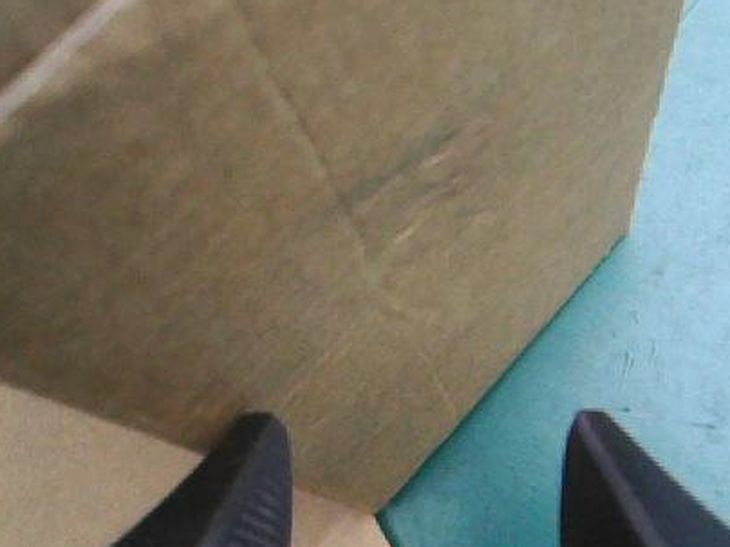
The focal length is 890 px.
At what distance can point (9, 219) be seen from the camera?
0.07m

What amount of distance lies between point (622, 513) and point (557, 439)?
13.8 cm

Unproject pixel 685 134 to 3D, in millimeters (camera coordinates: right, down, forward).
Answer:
(87, -38, 237)

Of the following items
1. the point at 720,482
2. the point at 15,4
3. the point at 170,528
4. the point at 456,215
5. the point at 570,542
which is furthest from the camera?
the point at 720,482

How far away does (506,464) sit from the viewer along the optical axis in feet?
0.74

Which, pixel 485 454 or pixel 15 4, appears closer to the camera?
pixel 15 4

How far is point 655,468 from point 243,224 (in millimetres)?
53

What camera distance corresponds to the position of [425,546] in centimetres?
22.6

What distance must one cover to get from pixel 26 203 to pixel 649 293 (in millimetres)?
186

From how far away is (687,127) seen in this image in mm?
238

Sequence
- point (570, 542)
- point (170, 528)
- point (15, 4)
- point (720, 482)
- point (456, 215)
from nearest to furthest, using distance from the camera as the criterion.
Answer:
point (15, 4) < point (170, 528) < point (570, 542) < point (456, 215) < point (720, 482)

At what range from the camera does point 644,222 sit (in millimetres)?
234

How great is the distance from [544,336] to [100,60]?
18.0 cm

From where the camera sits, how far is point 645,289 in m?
0.23

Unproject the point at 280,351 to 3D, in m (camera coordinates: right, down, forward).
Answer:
(-0.011, 0.011, 0.123)

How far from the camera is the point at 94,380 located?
0.10 metres

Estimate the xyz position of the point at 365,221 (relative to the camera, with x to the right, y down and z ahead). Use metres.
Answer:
(0.000, -0.007, 0.117)

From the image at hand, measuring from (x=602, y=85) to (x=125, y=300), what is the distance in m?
0.09

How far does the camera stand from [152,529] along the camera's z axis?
90mm

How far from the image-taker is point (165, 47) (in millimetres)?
72

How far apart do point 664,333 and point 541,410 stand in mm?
37

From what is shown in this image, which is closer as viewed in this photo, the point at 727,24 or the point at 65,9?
the point at 65,9

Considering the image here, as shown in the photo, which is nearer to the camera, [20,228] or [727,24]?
[20,228]
